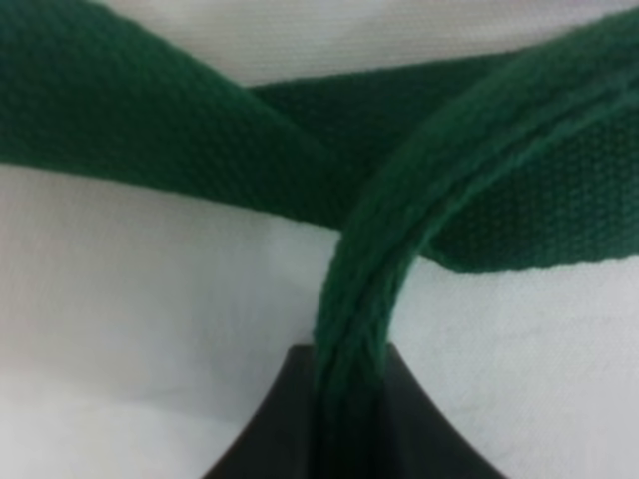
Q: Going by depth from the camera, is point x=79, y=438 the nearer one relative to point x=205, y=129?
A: No
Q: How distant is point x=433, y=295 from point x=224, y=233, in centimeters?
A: 4.8
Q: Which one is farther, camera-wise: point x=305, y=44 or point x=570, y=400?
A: point x=570, y=400
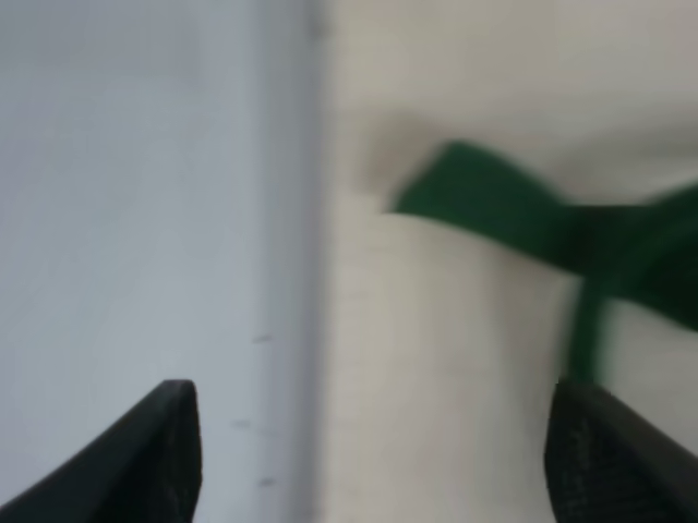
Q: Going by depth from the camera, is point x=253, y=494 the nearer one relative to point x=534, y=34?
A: No
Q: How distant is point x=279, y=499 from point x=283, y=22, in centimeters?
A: 18.5
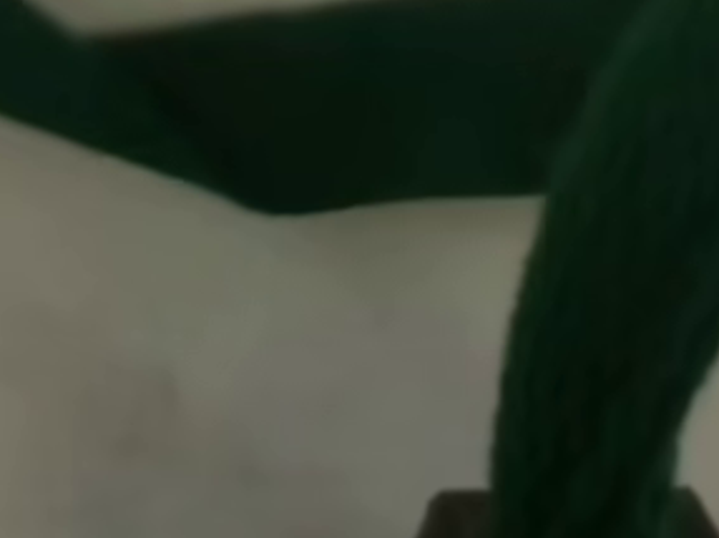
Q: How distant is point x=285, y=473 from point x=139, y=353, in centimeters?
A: 3.7
